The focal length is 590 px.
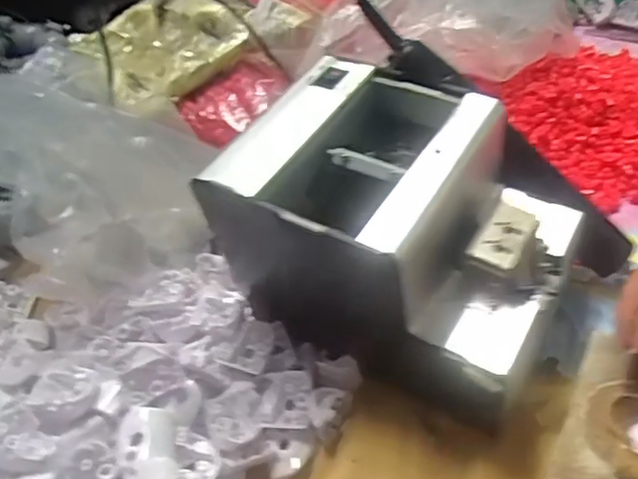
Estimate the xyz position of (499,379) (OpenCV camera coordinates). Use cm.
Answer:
(8.9, 6.9, 28.3)

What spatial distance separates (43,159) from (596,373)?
0.386 meters

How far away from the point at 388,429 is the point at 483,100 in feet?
0.661

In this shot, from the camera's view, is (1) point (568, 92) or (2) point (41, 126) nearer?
(2) point (41, 126)

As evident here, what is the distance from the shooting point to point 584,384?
325 mm

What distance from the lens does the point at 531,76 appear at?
514 mm

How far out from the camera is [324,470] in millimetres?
351

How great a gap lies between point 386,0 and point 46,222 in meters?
0.292

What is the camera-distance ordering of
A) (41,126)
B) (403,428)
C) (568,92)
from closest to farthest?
1. (403,428)
2. (41,126)
3. (568,92)

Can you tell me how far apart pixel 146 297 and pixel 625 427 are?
0.984 feet

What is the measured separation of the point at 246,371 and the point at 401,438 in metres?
0.101

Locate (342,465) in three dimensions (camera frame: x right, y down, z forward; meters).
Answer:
(0.015, 0.131, 0.349)

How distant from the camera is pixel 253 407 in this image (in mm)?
361

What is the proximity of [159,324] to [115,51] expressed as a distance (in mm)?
388

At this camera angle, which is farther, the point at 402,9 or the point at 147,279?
the point at 402,9

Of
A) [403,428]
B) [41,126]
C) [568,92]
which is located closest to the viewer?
[403,428]

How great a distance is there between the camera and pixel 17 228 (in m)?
0.439

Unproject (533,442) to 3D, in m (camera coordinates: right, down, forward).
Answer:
(0.125, 0.118, 0.331)

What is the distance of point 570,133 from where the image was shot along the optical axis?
474 mm

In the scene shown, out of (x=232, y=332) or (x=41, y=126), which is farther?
(x=41, y=126)

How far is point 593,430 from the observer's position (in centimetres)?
30.7

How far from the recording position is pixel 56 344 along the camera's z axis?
17.59 inches

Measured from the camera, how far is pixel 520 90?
0.503m
